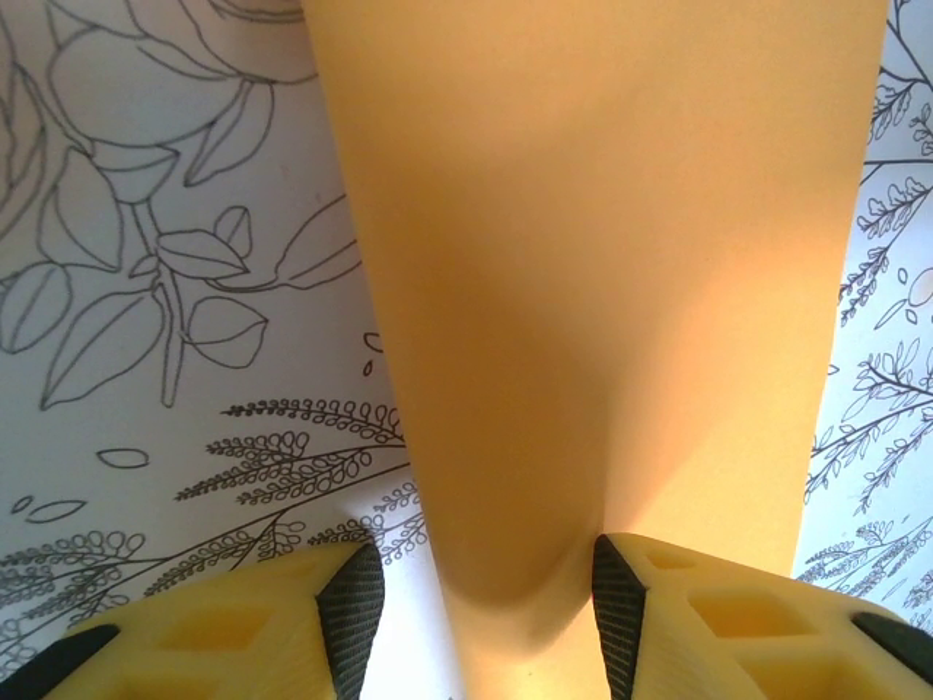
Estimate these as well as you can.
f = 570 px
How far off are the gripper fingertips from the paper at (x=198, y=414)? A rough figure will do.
The gap is 5cm.
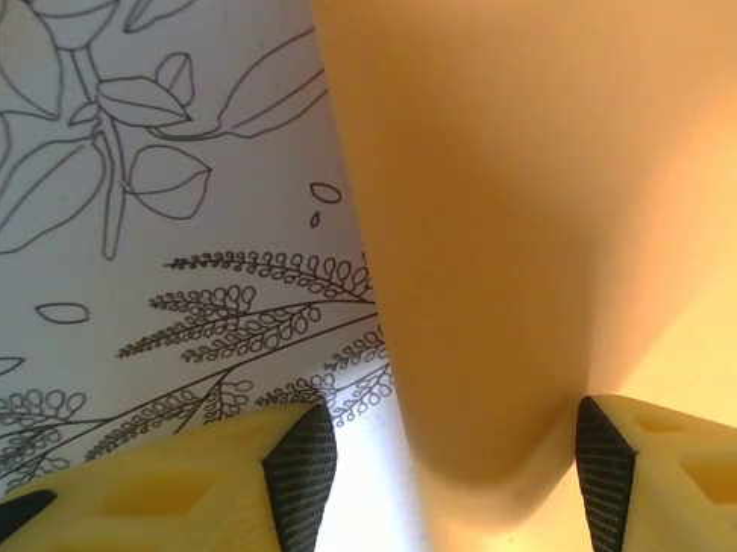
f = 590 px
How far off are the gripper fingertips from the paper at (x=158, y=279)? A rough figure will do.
The gap is 5cm.
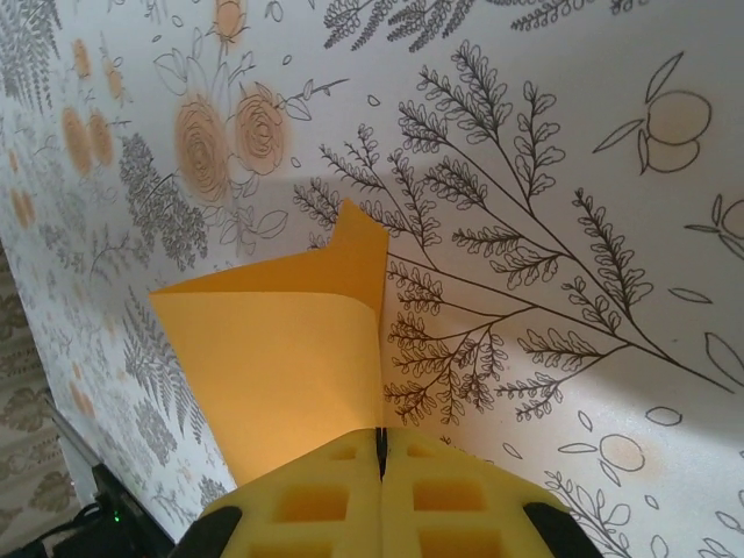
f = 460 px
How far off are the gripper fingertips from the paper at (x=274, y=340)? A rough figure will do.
The gap is 4cm.
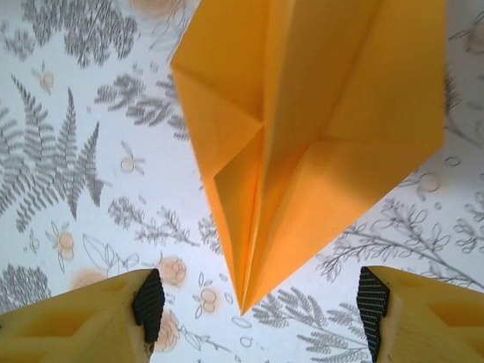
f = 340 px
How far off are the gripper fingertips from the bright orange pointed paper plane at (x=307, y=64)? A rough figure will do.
The gap is 8cm.
